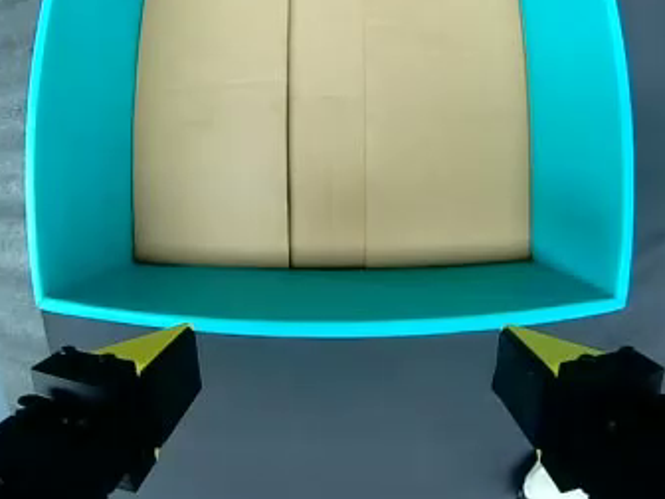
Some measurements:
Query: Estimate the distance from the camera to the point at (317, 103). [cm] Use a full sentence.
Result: The point at (317, 103) lies at roughly 32.8 cm from the camera.
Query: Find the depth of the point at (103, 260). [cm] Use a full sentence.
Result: The point at (103, 260) appears at a camera distance of 30.2 cm.
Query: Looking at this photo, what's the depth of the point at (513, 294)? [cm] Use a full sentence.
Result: From the lens, the point at (513, 294) is about 25.0 cm away.
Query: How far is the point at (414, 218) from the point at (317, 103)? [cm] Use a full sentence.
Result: The vector from the point at (414, 218) to the point at (317, 103) has a length of 12.4 cm.
